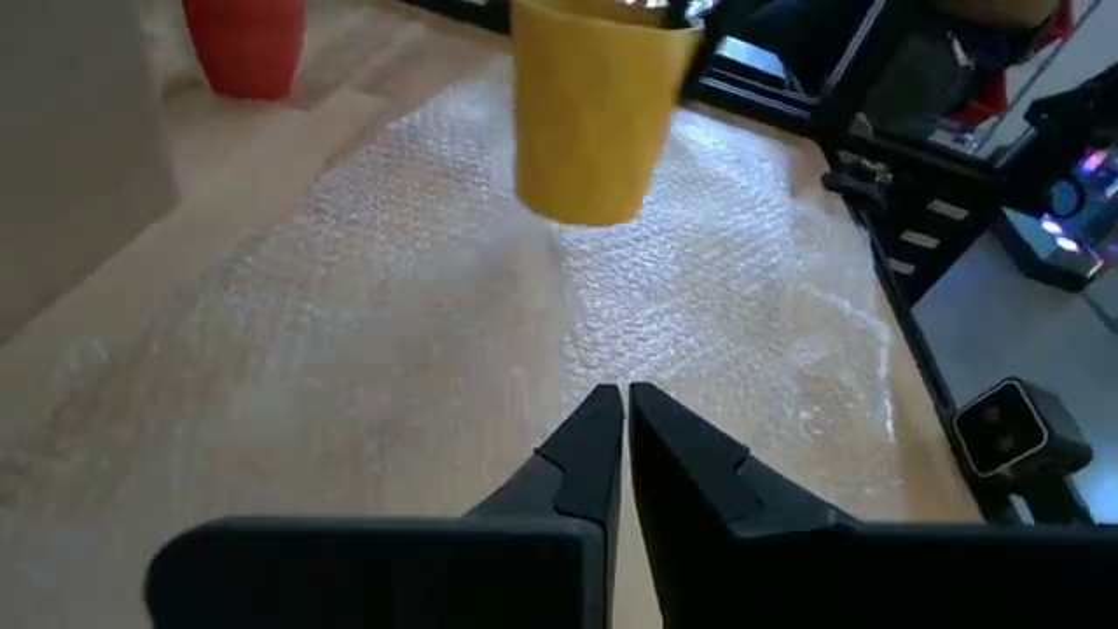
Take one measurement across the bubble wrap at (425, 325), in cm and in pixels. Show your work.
True span ≈ 50.7 cm
Edge pixels: (71, 377), (871, 261)
Span in pixels = √((871 − 71)² + (377 − 261)²) = 808 px
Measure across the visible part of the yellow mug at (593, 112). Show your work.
True span ≈ 7.6 cm
Edge pixels: (516, 112), (671, 112)
Span in pixels = 671 − 516 = 155 px
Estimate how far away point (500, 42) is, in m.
0.61
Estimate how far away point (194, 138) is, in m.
0.35
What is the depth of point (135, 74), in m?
0.25
